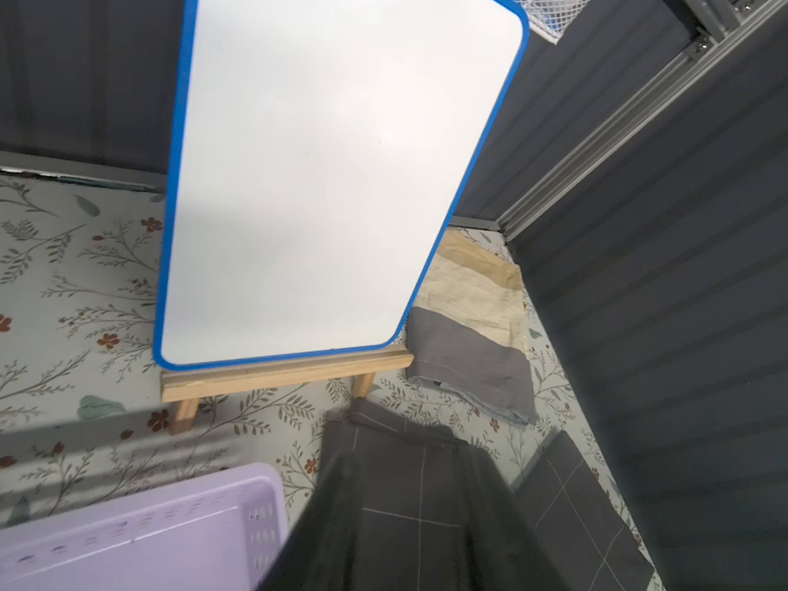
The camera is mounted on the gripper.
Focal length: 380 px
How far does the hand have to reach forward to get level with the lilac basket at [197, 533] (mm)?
Still 116 millimeters.
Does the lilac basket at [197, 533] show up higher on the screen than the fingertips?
No.
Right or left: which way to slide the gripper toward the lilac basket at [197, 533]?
Left!
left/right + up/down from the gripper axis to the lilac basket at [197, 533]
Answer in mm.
Move 165 millimeters to the left and 240 millimeters down.
